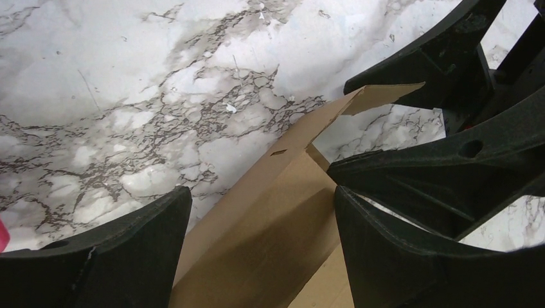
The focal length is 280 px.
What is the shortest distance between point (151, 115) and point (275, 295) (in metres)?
0.155

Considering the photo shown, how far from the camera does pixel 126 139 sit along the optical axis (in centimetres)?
20.4

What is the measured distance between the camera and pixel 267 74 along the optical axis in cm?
24.0

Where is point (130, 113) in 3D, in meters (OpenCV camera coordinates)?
(-0.107, -0.033, 0.205)

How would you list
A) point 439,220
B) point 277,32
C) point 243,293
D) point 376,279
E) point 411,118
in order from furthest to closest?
point 411,118 → point 277,32 → point 439,220 → point 243,293 → point 376,279

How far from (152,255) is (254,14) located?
0.212 meters

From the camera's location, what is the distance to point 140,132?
207 mm

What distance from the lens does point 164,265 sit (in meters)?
0.112

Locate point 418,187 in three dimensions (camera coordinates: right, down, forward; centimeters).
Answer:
(7.7, 1.6, 14.8)

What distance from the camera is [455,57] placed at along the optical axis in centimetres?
18.4

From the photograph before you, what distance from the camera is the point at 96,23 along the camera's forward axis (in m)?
0.199

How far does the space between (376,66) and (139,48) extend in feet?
0.586

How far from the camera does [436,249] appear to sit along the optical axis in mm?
66

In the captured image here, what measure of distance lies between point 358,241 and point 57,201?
0.654ft

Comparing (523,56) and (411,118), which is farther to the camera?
(411,118)

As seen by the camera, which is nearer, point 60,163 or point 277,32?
point 60,163

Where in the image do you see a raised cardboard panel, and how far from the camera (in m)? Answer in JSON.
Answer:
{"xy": [269, 224], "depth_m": 0.141}

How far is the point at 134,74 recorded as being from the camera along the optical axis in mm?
207
